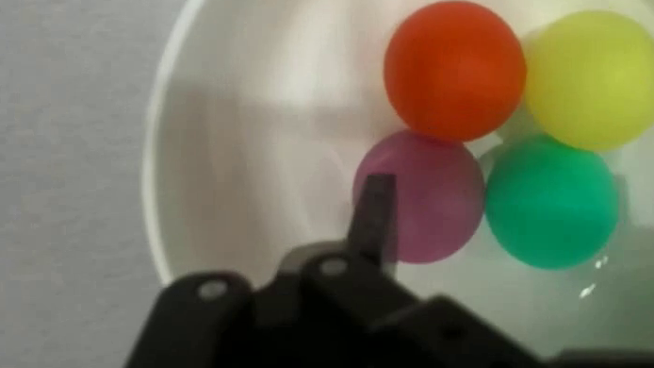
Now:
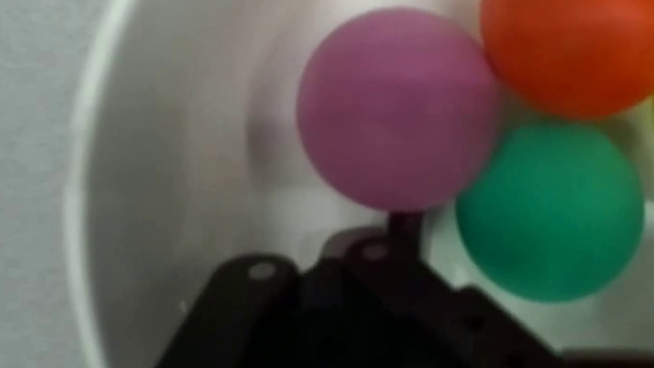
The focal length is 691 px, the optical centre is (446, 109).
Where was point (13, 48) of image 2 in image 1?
[29, 47]
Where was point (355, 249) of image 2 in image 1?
on the gripper
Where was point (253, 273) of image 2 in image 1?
on the gripper
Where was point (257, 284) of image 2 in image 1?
on the gripper
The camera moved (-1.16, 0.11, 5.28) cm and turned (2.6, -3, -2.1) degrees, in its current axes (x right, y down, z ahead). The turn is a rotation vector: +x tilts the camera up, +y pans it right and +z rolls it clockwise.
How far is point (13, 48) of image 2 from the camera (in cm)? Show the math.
Match in image 1: (29, 47)
Lens distortion: small
Corrected for the turn = (29, 47) rotated by (-2.6, 3, 2.1) degrees = (80, 66)
Parallax in x = 80 - 13 = 67 px
Pixels from centre = 80 - 446 = -366 px
Depth = (focal length * move right - pixels from centre * move ahead) / parallax = (691 * (-1.16) - (-366) * 5.28) / 67 = (-801.56 - (-1932.48)) / 67 = 1130.92 / 67 = 16.9 cm
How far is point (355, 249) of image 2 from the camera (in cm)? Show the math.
Match in image 1: it moves with the camera, so can't triangulate
Estimated depth ≈ 12.0 cm
